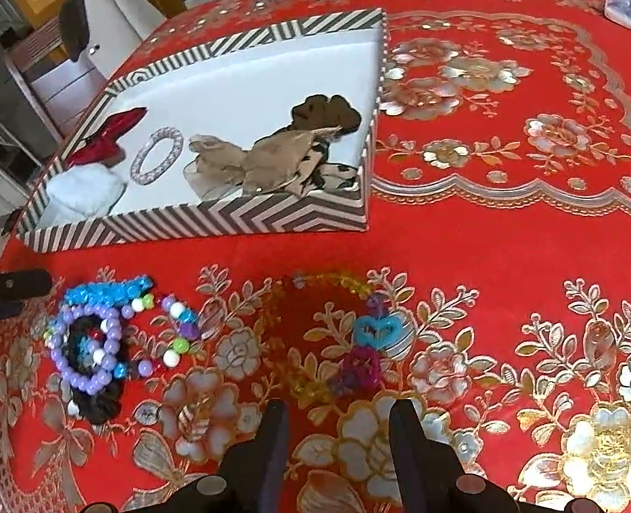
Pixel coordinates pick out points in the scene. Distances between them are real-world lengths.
Straight-line distance, the spot at x=525, y=70 to the spot at x=139, y=9: 898 millimetres.
Along the camera's viewing axis, the spot at x=139, y=9 is 736 millimetres out.
The spot at x=525, y=70 and the spot at x=563, y=207 differ in depth, and the closer of them is the spot at x=563, y=207.
The spot at x=563, y=207 and the spot at x=467, y=500 sit about 182 millimetres from each other.
The spot at x=384, y=121 lies at roughly 256 millimetres from the camera.
